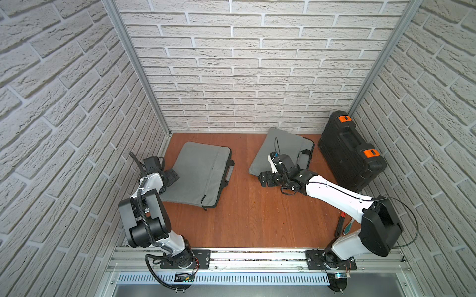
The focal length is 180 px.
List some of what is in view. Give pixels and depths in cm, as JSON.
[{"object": "black tool case orange latches", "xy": [350, 159], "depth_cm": 85.5}]
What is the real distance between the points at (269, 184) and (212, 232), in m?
0.352
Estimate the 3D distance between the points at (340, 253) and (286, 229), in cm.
25.6
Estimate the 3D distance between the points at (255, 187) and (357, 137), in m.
0.553
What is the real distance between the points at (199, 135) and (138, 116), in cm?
38.9
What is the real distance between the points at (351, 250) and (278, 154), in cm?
40.8
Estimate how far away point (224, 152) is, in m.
1.087
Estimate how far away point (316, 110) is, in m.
1.142
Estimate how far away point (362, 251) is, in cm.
53.2
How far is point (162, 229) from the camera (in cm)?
46.2
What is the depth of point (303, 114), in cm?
116.7
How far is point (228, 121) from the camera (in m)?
1.214
